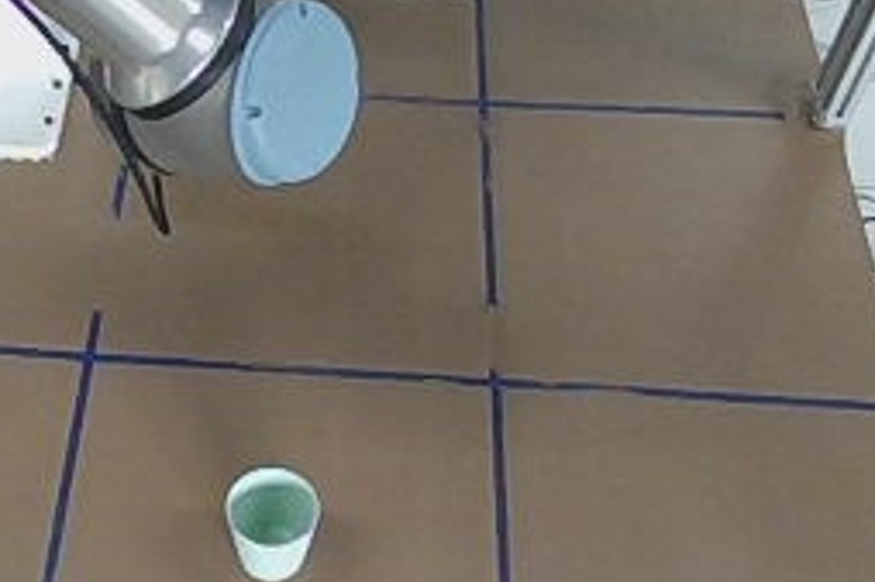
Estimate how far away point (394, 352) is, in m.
1.259
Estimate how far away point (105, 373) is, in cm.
124.0
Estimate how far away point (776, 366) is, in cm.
124.9
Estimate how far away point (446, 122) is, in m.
1.448
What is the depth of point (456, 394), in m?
1.230
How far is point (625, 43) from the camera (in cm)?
152.3
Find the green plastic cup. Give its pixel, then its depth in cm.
(273, 511), 112.6 cm
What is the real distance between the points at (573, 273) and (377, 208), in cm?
21.9
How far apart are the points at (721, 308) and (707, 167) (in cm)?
19.9
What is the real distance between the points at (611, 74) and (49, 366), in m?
0.757
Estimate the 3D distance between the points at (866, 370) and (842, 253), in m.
0.155
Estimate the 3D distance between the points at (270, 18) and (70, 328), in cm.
54.8
